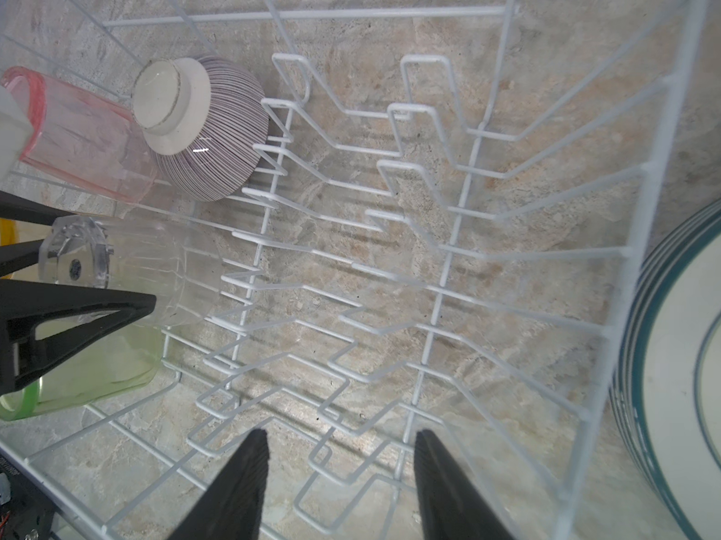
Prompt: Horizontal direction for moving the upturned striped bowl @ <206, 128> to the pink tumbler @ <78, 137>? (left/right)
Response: Left

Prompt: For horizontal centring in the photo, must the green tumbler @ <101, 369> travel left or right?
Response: Right

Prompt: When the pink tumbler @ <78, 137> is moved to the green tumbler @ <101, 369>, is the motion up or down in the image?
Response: Down

